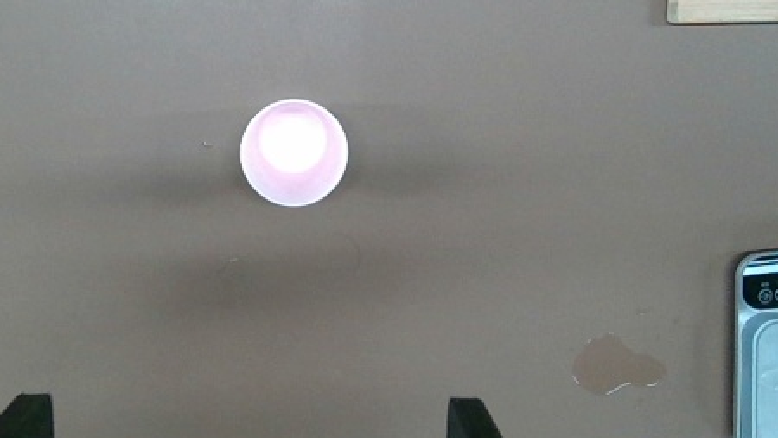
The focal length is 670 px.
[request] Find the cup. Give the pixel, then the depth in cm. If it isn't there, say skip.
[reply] <296, 153>, 54.8 cm
